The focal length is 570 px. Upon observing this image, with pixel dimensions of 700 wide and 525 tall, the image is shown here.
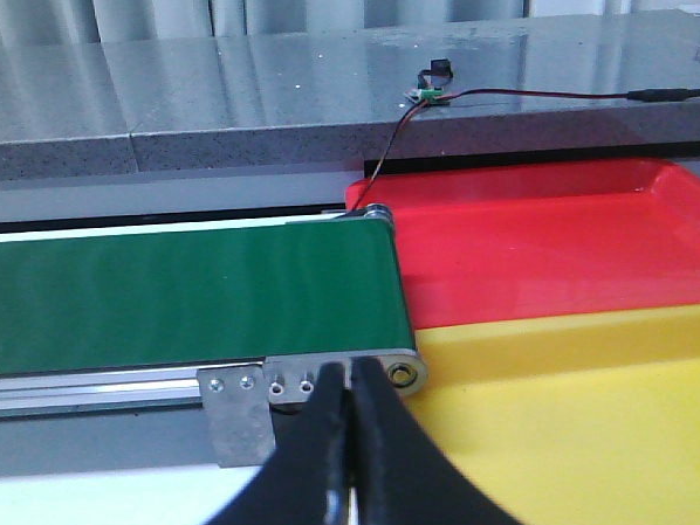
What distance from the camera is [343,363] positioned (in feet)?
0.920

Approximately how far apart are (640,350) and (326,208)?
13.12 inches

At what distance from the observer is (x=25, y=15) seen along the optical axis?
1.083 m

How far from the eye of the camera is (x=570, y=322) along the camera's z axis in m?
0.363

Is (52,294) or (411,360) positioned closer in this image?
(411,360)

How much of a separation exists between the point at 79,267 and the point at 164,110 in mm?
282

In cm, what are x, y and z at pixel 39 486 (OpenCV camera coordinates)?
(-16.8, 12.1, 31.6)

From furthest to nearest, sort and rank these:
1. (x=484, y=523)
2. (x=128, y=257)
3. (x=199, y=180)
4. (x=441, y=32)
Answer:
(x=441, y=32)
(x=199, y=180)
(x=128, y=257)
(x=484, y=523)

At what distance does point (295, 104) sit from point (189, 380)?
1.273 feet

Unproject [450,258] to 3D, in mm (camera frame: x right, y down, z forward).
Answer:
(86, -3, 496)

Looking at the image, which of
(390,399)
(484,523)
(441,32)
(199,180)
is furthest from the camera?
(441,32)

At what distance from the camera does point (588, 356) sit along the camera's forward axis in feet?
1.199

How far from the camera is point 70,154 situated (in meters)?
0.543

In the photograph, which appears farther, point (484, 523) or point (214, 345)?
point (214, 345)

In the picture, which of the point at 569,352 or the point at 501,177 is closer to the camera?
the point at 569,352

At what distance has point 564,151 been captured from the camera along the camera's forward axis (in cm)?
57.4

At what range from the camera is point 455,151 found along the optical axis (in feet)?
1.814

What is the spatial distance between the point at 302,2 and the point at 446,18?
0.278 meters

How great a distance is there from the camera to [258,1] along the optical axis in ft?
3.474

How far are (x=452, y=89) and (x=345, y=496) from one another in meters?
0.602

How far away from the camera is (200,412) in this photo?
35.0 centimetres

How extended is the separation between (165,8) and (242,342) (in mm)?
958

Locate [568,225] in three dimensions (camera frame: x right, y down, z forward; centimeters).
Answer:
(20.2, -3.5, 53.8)
